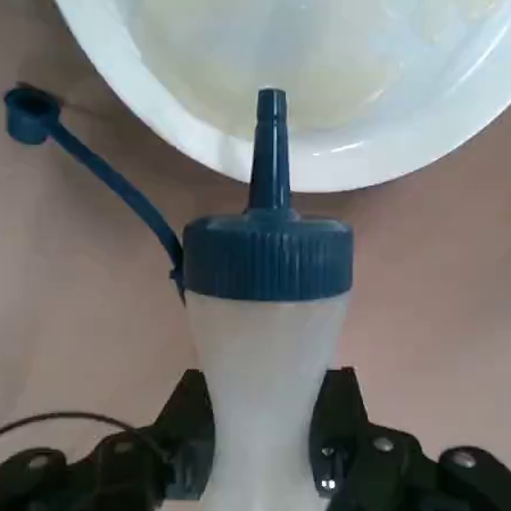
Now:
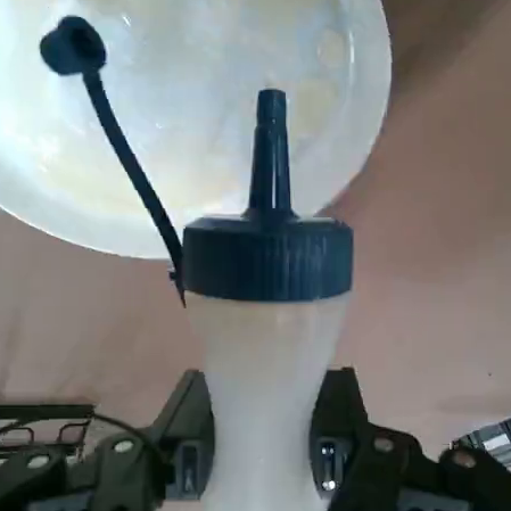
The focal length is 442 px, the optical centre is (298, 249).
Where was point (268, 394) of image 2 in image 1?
moved
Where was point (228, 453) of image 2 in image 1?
moved
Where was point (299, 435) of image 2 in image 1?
moved
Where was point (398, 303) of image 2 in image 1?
[502, 308]
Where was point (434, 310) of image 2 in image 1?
out of view
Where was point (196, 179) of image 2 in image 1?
[341, 76]
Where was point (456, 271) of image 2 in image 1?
out of view
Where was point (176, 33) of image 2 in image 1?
out of view
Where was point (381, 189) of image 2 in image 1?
out of view
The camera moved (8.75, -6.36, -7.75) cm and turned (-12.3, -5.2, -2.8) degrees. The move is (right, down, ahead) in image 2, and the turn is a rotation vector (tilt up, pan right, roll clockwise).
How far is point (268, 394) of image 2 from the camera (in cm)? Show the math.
Match in image 1: it moved, so can't triangulate
Estimated depth ≈ 10.4 cm
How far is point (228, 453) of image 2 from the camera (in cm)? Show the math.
Match in image 1: it moved, so can't triangulate
Estimated depth ≈ 10.9 cm
